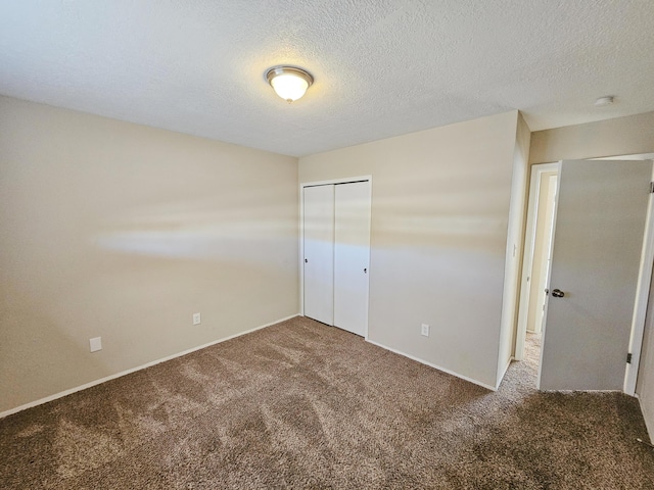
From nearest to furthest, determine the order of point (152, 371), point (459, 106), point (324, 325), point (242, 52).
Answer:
1. point (242, 52)
2. point (459, 106)
3. point (152, 371)
4. point (324, 325)

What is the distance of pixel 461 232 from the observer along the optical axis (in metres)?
2.48

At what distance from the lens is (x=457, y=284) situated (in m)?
2.54

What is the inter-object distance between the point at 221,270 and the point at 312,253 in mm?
1313

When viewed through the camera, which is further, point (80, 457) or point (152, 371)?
point (152, 371)

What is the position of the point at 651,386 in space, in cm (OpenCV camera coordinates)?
(242, 106, 197)

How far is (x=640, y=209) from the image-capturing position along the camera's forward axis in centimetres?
214

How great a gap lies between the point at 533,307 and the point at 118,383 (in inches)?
193

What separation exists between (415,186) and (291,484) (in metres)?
2.61

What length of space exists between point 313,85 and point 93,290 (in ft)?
8.29

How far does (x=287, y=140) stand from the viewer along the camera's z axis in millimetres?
3039

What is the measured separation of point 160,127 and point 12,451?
2667 millimetres

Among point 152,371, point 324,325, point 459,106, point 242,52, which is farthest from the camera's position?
point 324,325

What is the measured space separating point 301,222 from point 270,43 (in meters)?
2.77

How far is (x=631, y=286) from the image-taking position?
2.18m

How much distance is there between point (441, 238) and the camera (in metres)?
2.61

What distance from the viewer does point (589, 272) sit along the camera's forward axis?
2281 millimetres

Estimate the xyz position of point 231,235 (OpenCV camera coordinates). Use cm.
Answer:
(-118, -12, 326)

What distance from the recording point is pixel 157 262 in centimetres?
270

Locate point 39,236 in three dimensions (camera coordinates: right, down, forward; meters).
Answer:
(-2.26, -0.07, 2.07)

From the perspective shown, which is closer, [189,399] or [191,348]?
[189,399]

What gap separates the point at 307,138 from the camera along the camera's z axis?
2953mm

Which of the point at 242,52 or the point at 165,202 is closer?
the point at 242,52
